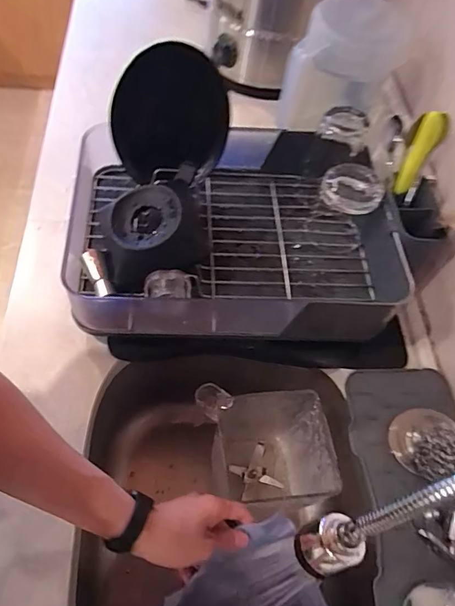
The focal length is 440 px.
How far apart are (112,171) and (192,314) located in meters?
0.29

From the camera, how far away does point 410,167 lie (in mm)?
685

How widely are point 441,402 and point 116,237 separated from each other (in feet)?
1.52

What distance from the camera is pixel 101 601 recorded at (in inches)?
24.07

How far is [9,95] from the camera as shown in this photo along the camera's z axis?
2.37m

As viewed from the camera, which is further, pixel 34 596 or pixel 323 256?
pixel 323 256

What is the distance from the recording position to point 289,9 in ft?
4.16

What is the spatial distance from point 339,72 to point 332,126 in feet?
0.24

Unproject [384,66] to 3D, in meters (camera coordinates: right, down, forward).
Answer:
(0.193, -0.297, 0.649)

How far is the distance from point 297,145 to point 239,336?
12.74 inches

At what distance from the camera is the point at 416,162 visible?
26.75 inches

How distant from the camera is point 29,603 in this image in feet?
1.30

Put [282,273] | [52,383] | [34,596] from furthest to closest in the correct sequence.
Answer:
1. [282,273]
2. [52,383]
3. [34,596]

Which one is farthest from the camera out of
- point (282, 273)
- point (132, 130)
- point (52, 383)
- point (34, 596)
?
point (132, 130)

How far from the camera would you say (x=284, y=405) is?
0.63 m

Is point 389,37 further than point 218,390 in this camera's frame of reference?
Yes

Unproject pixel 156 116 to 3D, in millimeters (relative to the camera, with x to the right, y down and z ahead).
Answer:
(-117, -274, 704)

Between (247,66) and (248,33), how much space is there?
0.200ft

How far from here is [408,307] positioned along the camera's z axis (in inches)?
25.70

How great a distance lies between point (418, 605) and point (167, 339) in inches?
15.74

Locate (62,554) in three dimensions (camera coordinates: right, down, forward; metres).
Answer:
(-0.181, 0.274, 0.428)

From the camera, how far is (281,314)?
561 mm

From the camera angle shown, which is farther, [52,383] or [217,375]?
[217,375]
